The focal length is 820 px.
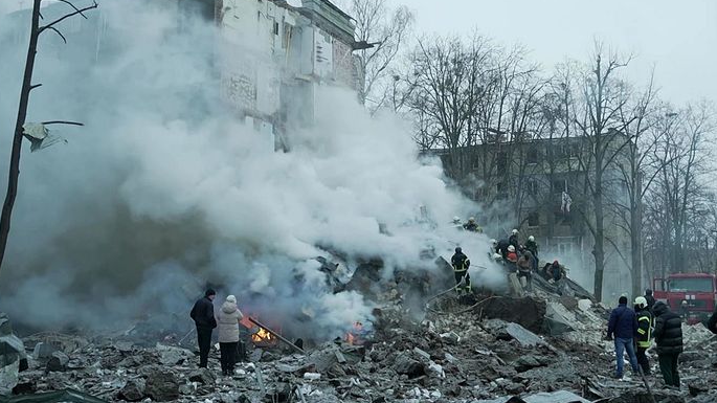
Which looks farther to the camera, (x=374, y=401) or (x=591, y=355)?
(x=591, y=355)

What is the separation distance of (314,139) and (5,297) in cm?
1192

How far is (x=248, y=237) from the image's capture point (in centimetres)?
2171

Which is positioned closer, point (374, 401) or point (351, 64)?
point (374, 401)

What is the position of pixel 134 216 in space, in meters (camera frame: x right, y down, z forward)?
(-6.26, 0.41, 23.18)

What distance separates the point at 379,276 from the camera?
73.0 feet

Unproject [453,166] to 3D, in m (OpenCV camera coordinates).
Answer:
(4.20, -1.52, 35.96)

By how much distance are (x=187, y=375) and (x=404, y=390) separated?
10.7 ft

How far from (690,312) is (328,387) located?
73.2 ft

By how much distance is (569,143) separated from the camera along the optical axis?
3887 cm

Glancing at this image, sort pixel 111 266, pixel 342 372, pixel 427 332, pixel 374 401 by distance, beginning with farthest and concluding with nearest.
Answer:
pixel 111 266
pixel 427 332
pixel 342 372
pixel 374 401

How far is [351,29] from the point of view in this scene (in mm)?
36960

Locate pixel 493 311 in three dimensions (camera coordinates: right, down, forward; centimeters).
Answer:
(348, 283, 2105)

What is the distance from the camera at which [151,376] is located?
10.9 m

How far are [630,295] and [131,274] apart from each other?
3156cm

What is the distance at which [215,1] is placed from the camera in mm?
28479

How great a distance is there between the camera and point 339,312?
63.0 ft

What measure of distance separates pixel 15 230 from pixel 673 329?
18.7m

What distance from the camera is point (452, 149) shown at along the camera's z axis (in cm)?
3614

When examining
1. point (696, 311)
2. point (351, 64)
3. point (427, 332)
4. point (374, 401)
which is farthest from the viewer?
point (351, 64)

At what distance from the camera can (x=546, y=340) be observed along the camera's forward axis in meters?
19.4

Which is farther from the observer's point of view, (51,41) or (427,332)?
(51,41)

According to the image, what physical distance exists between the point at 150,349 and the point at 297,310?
3.72 metres
